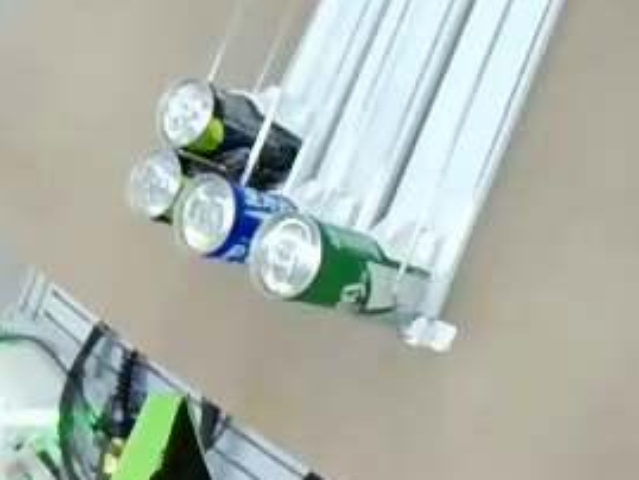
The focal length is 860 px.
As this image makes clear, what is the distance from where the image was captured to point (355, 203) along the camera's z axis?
0.64m

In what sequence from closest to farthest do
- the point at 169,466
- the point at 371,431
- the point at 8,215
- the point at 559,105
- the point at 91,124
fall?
the point at 169,466, the point at 559,105, the point at 371,431, the point at 91,124, the point at 8,215

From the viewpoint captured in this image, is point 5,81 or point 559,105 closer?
point 559,105

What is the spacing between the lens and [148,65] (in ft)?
2.70

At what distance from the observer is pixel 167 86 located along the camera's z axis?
2.619ft

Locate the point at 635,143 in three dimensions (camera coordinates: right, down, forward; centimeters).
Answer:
(20.3, -6.0, 52.8)

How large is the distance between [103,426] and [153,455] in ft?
2.87

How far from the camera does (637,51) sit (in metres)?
0.54

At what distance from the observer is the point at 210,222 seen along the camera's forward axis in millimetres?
538

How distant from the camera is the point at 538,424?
0.54 m

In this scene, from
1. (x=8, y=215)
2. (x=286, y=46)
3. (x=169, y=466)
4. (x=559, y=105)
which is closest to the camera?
(x=169, y=466)

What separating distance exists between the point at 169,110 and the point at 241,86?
148 mm

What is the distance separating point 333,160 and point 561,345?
228 millimetres

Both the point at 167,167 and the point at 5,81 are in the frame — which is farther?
the point at 5,81

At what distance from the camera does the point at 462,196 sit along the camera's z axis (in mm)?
587

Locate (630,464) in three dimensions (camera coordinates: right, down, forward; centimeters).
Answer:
(18.7, 14.3, 49.7)

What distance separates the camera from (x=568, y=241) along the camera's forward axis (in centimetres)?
54.5

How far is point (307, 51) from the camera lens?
0.69 metres

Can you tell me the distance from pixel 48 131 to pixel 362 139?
0.41m

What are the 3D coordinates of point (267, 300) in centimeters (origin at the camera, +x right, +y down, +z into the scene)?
(-4.2, 4.8, 68.2)

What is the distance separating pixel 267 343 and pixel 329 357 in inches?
2.39

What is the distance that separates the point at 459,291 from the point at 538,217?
74mm
